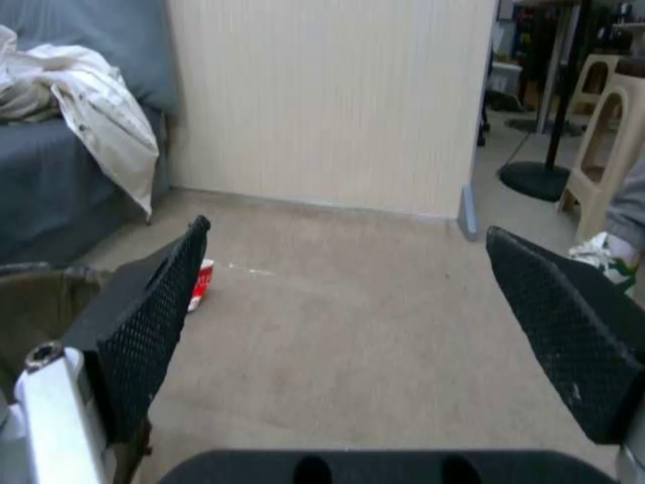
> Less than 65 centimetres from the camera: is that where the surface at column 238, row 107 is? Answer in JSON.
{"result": false}
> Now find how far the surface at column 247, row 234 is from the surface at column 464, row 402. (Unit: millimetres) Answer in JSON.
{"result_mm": 764}
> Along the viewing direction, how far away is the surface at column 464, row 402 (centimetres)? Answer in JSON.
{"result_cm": 62}
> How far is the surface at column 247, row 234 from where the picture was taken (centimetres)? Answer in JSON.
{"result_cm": 112}
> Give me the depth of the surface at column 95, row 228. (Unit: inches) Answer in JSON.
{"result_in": 39}
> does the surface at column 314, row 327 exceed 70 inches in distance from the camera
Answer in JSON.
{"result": false}
